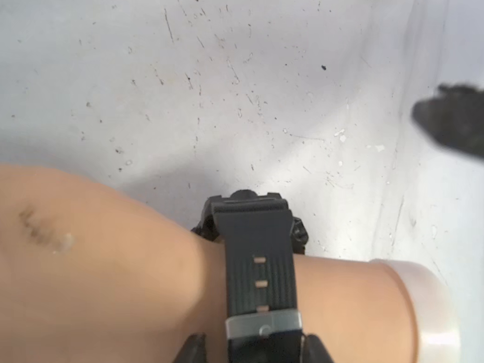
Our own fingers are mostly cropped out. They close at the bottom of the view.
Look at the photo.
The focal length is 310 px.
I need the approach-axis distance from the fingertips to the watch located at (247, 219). 0.9 in ahead.
